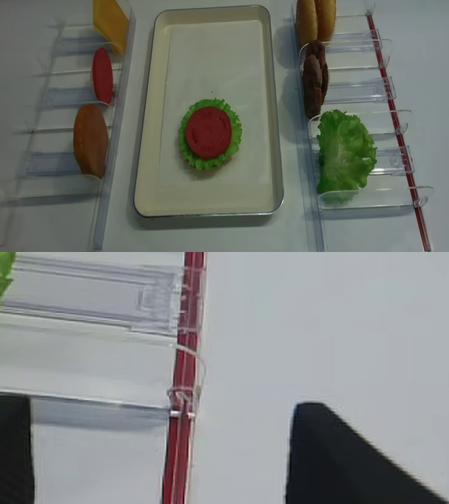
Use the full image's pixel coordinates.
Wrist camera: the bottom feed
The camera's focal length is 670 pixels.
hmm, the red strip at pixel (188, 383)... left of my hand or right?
Should be right.
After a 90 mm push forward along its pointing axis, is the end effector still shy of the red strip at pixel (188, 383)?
yep
